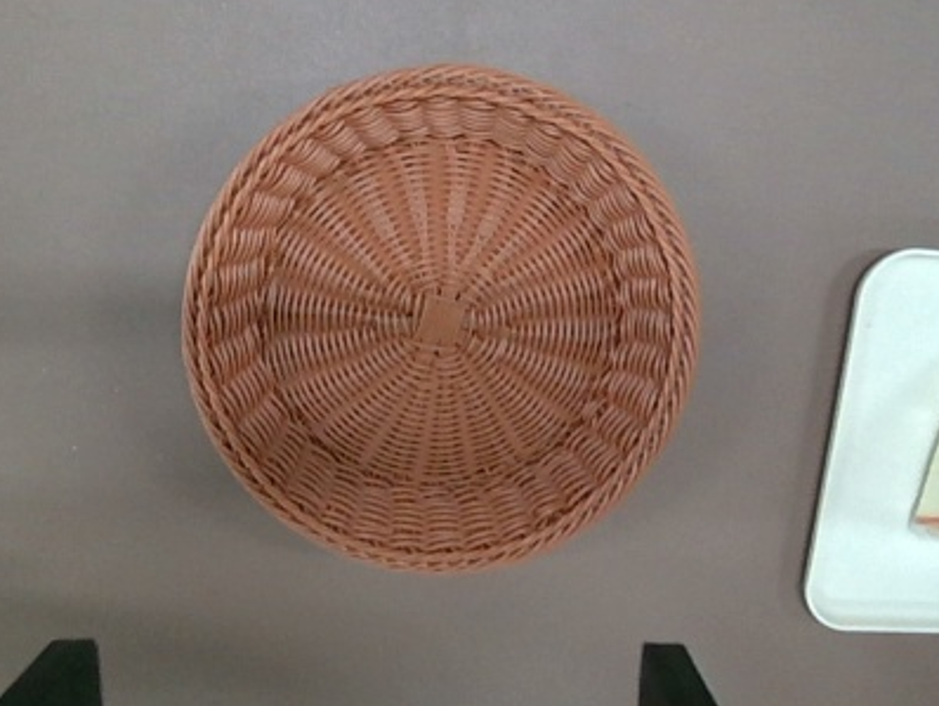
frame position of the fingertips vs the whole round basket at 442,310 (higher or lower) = lower
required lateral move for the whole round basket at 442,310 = right
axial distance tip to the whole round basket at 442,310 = 404 mm
